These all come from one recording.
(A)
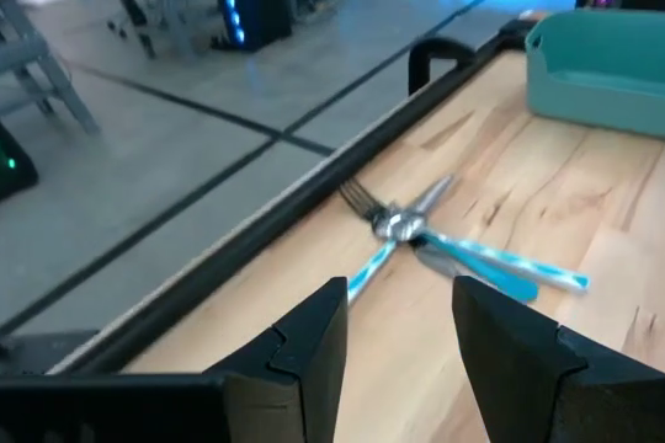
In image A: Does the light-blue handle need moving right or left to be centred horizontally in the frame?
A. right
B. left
B.
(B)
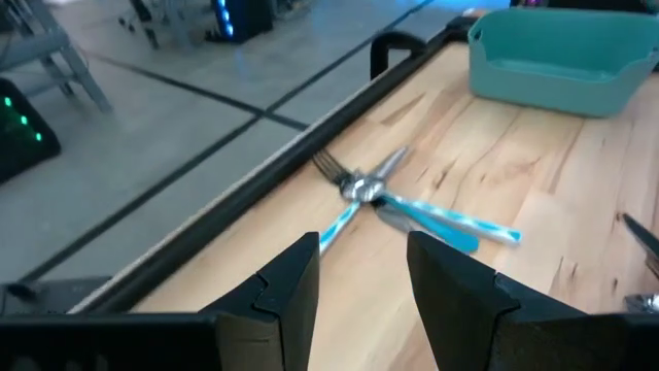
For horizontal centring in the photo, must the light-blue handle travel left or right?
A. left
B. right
A.
